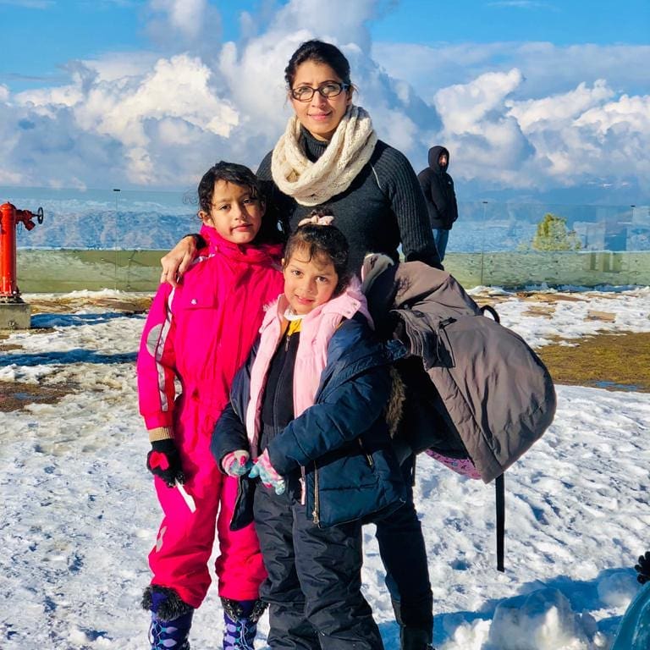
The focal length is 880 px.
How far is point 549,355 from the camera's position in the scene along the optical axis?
28.3 feet

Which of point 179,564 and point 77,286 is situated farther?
point 77,286

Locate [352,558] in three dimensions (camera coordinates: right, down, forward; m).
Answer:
(0.07, 0.62, 2.34)

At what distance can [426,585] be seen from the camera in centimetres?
267

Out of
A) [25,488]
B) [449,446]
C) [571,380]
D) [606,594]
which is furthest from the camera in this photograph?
[571,380]

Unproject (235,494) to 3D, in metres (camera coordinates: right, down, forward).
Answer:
(-0.26, 0.50, 2.58)

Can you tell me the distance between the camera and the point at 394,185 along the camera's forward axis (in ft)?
8.63

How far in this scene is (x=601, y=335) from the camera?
1009cm

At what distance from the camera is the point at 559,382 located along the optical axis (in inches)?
290

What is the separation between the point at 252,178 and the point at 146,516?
6.65 feet

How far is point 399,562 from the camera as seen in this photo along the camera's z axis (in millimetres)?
2613

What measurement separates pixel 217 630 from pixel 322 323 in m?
1.30

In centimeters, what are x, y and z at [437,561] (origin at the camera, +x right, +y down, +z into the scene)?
(47, 97, 361)

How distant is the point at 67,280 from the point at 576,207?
1016 cm

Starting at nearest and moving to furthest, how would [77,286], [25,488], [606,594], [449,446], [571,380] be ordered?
[449,446] < [606,594] < [25,488] < [571,380] < [77,286]

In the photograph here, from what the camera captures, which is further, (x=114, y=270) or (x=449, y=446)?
(x=114, y=270)

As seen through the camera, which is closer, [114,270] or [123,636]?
[123,636]

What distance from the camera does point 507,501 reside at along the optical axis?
4328mm

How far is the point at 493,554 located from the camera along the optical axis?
370 centimetres

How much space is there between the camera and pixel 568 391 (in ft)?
22.4

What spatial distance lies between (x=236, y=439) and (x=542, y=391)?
83cm

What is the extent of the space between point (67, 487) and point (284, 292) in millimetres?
2448

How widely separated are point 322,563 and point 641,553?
6.53 feet
